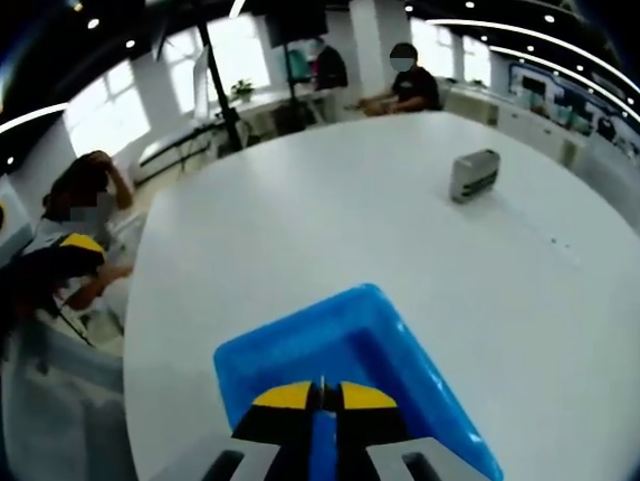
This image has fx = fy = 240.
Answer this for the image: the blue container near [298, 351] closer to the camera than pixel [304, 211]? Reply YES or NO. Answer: YES
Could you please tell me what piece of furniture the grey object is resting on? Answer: A white table
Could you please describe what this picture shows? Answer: A gripper with black and yellow fingers is held over a blue tray on a large white table, with a small grey object farther back and people sitting around a bright office-like room.
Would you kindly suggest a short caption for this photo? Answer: Gripper above a blue tray
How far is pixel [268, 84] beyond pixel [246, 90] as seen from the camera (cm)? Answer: 89.5 cm
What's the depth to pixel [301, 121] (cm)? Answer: 191.8 cm
